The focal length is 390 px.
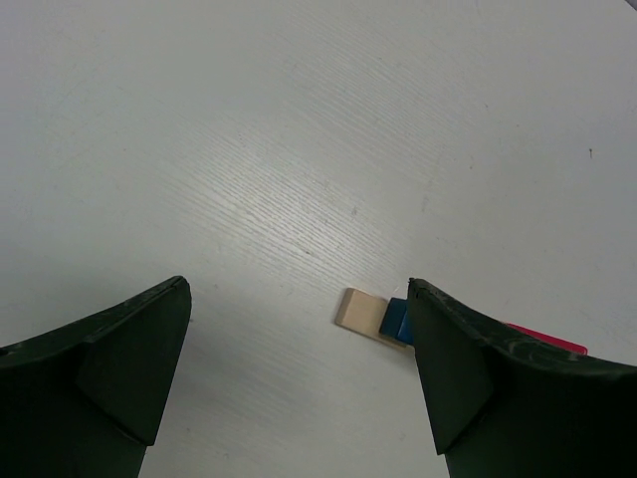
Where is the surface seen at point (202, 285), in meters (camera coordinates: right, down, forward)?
(-0.080, 0.031, 0.289)

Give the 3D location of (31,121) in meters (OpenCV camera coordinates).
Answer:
(-0.192, -0.083, 0.265)

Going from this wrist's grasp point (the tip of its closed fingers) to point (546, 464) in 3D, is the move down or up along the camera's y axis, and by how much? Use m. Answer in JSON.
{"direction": "down", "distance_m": 0.021}

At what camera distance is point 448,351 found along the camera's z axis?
0.338 feet

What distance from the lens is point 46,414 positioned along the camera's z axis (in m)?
0.071

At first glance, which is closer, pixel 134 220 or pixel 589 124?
pixel 134 220

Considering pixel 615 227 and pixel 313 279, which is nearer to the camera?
pixel 313 279

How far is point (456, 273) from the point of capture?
0.342 metres

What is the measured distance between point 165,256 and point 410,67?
0.850 ft

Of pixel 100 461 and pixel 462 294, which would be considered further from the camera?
pixel 462 294

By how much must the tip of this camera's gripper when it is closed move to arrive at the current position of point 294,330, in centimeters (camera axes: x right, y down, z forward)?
(-0.8, 5.1, 15.5)

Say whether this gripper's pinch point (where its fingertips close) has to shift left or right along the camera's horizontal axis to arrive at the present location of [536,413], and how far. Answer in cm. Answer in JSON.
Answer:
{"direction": "right", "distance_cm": 4.2}

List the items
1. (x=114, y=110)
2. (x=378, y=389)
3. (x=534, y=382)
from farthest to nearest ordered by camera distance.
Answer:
(x=378, y=389), (x=114, y=110), (x=534, y=382)

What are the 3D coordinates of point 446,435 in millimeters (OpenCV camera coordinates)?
(37, 52, 105)

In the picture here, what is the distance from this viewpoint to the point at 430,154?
34.1 centimetres

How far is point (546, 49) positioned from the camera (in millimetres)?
377

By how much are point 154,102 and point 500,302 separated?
33.4cm

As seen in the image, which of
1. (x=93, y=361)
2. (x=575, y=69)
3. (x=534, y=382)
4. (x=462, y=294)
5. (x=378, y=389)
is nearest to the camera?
(x=534, y=382)

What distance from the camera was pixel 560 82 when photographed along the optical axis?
0.380m

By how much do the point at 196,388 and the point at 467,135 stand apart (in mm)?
311

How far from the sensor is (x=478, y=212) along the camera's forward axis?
13.81 inches

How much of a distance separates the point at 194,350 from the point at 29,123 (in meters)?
0.194

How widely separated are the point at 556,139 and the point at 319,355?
1.007 ft

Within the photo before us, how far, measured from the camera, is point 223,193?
0.968ft

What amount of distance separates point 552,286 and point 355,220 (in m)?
0.207

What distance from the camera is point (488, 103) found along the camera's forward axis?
0.358 meters

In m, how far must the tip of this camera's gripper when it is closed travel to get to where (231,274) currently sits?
0.155
